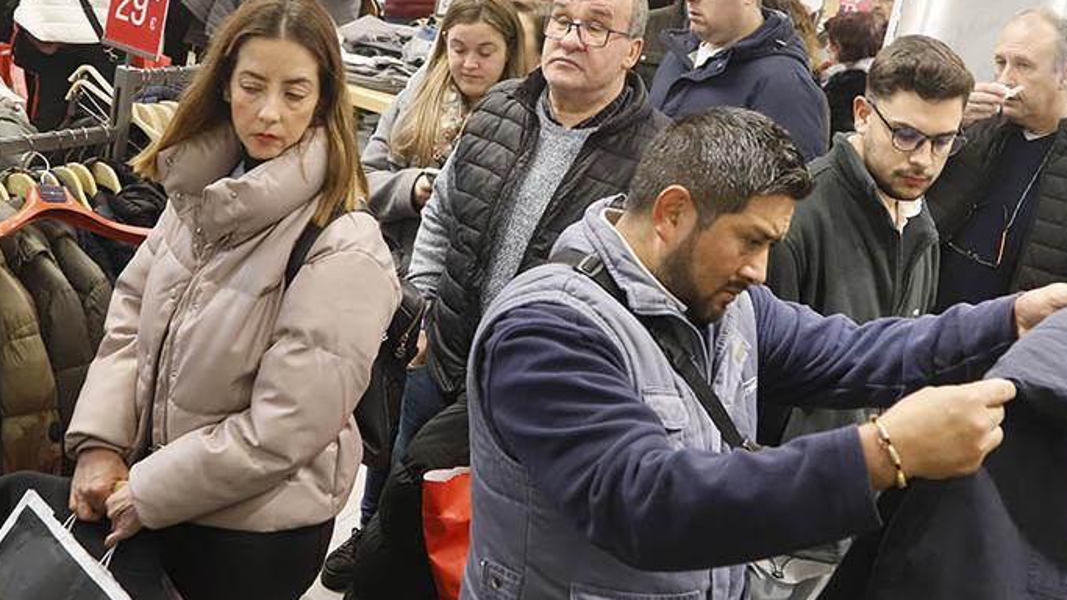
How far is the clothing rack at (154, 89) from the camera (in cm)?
353.7
